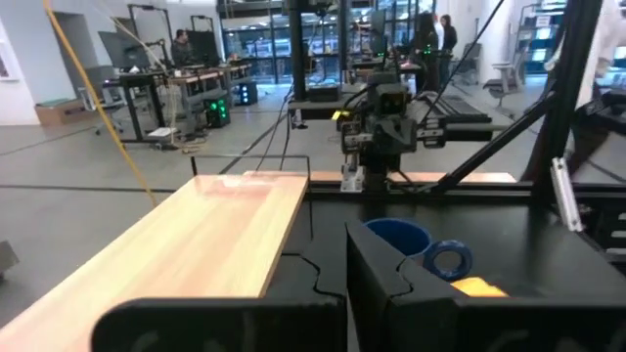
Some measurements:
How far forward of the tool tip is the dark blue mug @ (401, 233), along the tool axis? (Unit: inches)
13.0 inches.
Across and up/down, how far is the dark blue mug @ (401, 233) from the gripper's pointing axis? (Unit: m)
Right 0.120 meters, down 0.187 meters.
